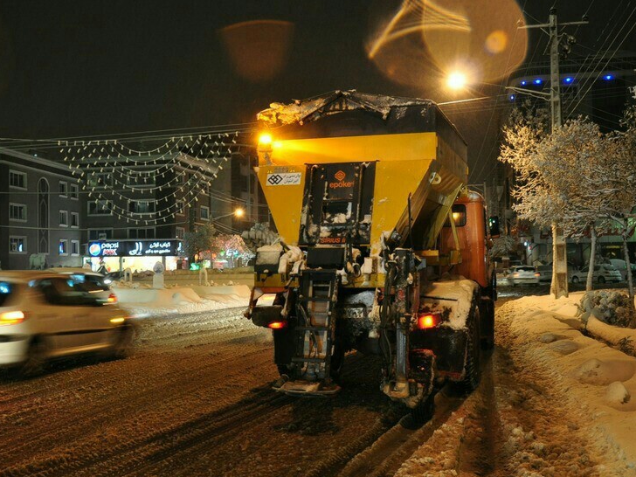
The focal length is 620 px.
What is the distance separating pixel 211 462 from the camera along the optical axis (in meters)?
5.57

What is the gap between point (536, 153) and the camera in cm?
2090

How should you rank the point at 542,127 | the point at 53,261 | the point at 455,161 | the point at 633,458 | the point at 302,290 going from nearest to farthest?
1. the point at 633,458
2. the point at 302,290
3. the point at 455,161
4. the point at 542,127
5. the point at 53,261

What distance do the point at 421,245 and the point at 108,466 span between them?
17.8 feet

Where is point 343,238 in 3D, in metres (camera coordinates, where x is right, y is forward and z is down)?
(0.32, 7.86, 0.00)

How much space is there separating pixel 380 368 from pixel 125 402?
460cm

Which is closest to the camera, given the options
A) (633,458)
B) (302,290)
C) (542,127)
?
(633,458)

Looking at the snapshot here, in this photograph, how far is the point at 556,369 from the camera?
388 inches

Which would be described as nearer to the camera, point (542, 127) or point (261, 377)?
point (261, 377)

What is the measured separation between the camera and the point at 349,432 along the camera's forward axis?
677cm

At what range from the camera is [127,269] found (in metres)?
35.9

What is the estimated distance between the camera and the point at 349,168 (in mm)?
8097

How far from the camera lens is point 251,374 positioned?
987 cm

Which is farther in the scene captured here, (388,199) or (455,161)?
(455,161)

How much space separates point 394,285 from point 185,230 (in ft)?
206

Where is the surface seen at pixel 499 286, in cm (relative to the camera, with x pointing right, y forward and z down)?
(1179, 4137, 317)

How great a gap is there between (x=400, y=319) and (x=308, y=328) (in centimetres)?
105

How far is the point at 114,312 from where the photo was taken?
439 inches

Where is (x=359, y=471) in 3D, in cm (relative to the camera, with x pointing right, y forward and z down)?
(36, 545, 204)

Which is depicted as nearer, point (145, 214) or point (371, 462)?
point (371, 462)

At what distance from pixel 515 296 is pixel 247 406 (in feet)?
80.2

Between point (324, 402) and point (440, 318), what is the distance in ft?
6.25

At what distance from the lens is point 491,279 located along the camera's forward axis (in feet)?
41.3
